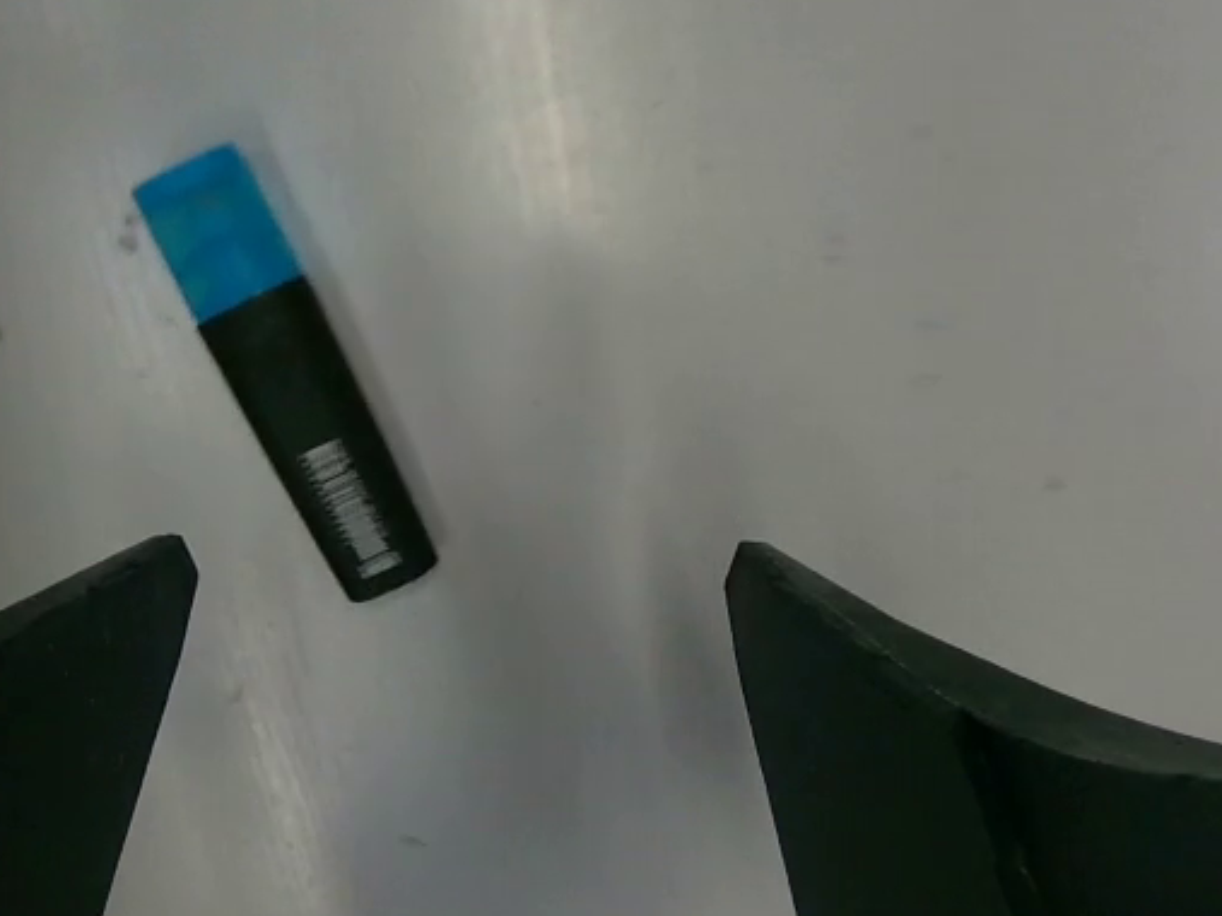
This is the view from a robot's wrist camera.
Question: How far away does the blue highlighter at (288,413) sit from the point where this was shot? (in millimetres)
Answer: 211

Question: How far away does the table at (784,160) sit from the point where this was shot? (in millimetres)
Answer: 211

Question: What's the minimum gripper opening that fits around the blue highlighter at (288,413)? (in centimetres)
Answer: 2.6

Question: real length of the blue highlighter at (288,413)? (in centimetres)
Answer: 10.5

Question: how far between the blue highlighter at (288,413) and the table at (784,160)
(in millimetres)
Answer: 125

